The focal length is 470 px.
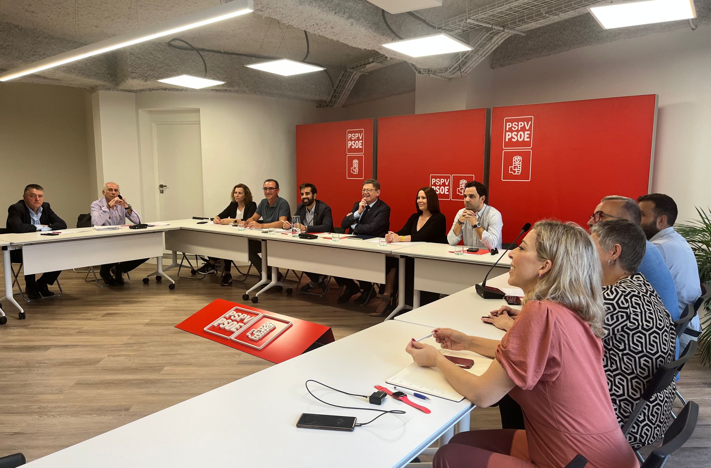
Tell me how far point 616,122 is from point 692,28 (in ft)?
3.45

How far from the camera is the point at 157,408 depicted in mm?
2746

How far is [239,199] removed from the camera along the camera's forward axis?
6.11 meters

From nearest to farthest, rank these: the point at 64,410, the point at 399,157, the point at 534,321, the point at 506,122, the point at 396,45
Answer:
the point at 534,321 < the point at 64,410 < the point at 396,45 < the point at 506,122 < the point at 399,157

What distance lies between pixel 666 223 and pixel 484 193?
5.45 feet

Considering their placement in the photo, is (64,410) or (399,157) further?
(399,157)

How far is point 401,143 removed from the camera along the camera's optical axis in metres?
6.33

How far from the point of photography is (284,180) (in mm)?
7949

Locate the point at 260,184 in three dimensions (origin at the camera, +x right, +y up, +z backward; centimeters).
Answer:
(-157, 82, -771)

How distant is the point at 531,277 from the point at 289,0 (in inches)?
123

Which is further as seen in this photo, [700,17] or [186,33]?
[186,33]

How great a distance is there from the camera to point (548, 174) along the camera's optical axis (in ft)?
17.0

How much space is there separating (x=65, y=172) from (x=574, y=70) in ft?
27.5

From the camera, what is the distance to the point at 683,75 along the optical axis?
4.59 m

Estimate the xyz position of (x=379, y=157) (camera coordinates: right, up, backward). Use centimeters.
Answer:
(34, 108, -659)

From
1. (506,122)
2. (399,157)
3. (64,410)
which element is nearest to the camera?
(64,410)

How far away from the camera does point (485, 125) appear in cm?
559

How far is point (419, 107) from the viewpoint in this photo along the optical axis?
257 inches

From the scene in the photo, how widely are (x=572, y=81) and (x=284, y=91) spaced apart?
429cm

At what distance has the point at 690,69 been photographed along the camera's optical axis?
4543mm

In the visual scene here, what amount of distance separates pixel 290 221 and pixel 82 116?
516 centimetres

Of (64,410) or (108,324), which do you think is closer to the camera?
(64,410)

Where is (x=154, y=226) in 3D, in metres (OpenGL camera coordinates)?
(-2.49, 0.10, -5.78)
